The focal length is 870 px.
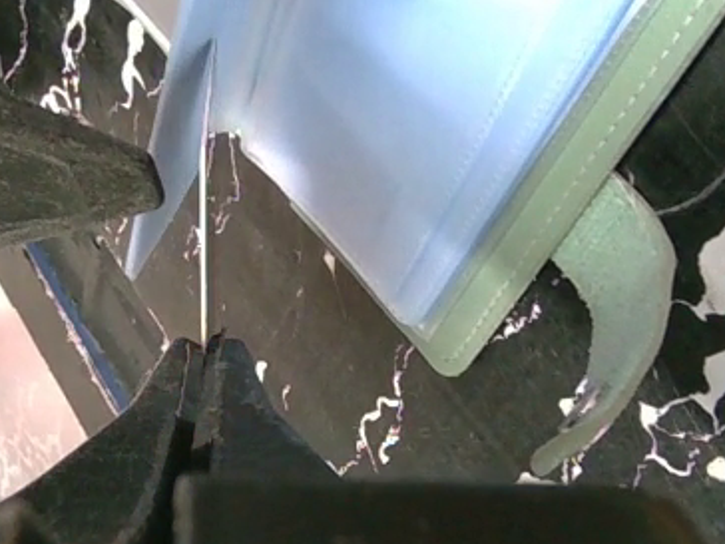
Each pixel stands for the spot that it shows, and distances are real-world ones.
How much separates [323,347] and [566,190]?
9.5 centimetres

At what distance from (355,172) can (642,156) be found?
0.199 ft

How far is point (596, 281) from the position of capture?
6.19 inches

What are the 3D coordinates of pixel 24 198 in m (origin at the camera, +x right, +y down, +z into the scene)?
(-0.049, -0.011, 0.121)

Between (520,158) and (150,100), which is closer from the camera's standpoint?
(520,158)

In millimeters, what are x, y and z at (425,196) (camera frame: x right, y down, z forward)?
(12, -15, 172)

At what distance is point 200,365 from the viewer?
0.122 metres

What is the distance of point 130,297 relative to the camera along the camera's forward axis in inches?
12.66

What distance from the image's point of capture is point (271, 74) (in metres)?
0.194

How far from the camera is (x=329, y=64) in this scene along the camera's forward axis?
0.180 meters

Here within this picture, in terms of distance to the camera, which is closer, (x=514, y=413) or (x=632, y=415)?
(x=632, y=415)

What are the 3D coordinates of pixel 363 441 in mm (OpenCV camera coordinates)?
(0, 44, 228)

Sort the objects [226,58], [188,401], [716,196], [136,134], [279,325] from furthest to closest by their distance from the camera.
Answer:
1. [136,134]
2. [279,325]
3. [226,58]
4. [716,196]
5. [188,401]

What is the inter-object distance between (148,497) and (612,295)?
0.332 ft

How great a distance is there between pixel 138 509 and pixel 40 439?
16.92 inches

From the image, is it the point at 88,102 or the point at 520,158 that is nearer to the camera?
the point at 520,158

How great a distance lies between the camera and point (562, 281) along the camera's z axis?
0.542 feet

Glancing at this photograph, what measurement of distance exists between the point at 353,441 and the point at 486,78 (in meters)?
0.114

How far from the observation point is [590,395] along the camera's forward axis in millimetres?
169

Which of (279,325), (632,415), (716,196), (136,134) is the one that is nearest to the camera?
(716,196)

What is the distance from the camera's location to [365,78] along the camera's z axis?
0.568 ft

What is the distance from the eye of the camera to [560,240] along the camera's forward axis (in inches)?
6.27
